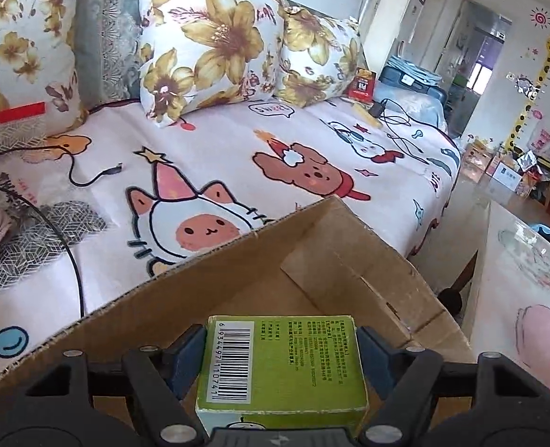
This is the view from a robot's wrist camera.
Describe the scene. A gripper holds a small printed carton over an open container in a home. Behind it is a couch or bed with a cartoon-print cover, floral cushions and some loose cables. A table edge and a cluttered floor area are visible to the right.
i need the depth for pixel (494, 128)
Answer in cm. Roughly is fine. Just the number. 309
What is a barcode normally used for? It is scanned to identify a product, for example at a shop checkout.
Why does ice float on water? Ice floats because it is less dense than liquid water.
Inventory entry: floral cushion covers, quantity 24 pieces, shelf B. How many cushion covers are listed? The entry lists 24 pieces.
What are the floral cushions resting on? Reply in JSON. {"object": "floral cushions", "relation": "on", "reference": "cartoon-print cover"}
